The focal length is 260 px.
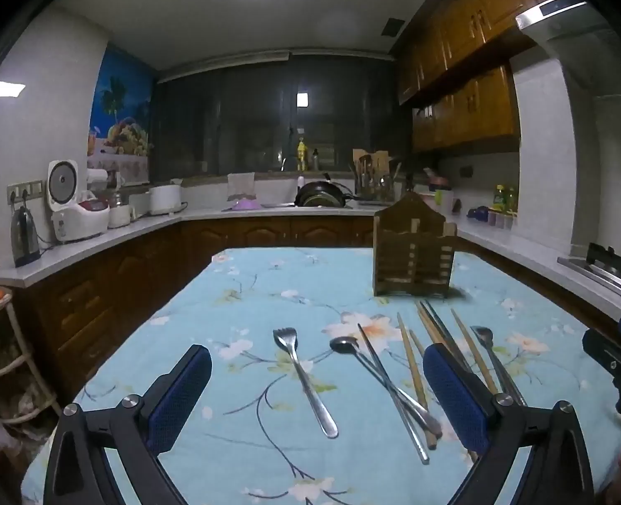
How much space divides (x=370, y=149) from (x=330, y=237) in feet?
3.63

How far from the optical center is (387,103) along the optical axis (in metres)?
2.02

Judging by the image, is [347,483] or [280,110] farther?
[280,110]

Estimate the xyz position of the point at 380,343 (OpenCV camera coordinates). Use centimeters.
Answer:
(7.9, 10.1, 27.5)

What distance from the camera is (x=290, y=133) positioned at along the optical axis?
6.719 ft

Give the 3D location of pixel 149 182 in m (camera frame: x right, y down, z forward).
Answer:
(-1.381, -0.624, 1.914)

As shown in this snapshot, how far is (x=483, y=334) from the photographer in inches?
10.57

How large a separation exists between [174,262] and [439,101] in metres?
2.05

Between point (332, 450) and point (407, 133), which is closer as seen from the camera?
point (332, 450)

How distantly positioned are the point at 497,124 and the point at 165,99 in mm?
2492

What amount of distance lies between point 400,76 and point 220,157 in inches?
68.63

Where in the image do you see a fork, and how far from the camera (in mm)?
(304, 377), 225 mm

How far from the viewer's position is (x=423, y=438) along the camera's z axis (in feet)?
0.47

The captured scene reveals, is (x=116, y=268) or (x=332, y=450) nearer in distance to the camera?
(x=332, y=450)

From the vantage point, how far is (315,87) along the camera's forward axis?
77.32 inches

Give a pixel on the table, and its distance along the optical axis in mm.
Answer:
(248, 278), 505 mm

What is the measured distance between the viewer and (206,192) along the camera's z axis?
6.393 feet

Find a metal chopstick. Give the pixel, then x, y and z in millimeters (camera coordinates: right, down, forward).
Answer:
(396, 400), at (71, 122, 186)

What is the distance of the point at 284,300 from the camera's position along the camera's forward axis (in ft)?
1.31

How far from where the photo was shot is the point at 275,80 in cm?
192.2
